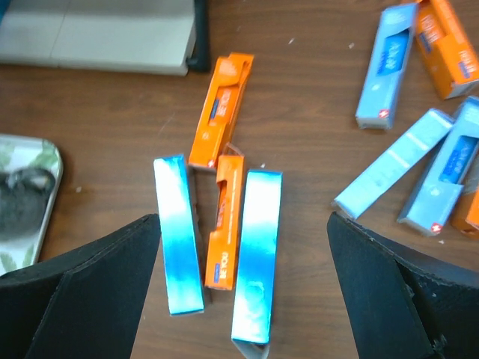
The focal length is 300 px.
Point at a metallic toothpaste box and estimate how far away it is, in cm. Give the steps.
Position in the image: (432, 126)
Edges: (343, 210), (446, 114)
Size in the image = sqrt((446 - 343)^2 + (210 - 114)^2) = 141 px
Real size: about 16.4 cm
Depth = focal length * real size / size in the image = 300 * 16.4 / 141 = 34.9 cm
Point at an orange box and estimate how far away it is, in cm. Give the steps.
Position in the image: (217, 123)
Edges: (203, 105), (237, 115)
Size in the image = sqrt((237 - 203)^2 + (115 - 105)^2) = 35 px
Real size: about 4.8 cm
Depth = focal length * real size / size in the image = 300 * 4.8 / 35 = 41.1 cm
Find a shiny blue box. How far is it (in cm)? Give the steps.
Position in the image: (260, 228)
Edges: (239, 263), (275, 266)
Size in the image = sqrt((275 - 239)^2 + (266 - 263)^2) = 36 px
Real size: about 3.9 cm
Depth = focal length * real size / size in the image = 300 * 3.9 / 36 = 32.5 cm
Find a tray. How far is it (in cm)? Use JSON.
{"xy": [20, 152], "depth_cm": 46.0}
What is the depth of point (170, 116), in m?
0.436
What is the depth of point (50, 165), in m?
0.446
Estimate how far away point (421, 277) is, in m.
0.069
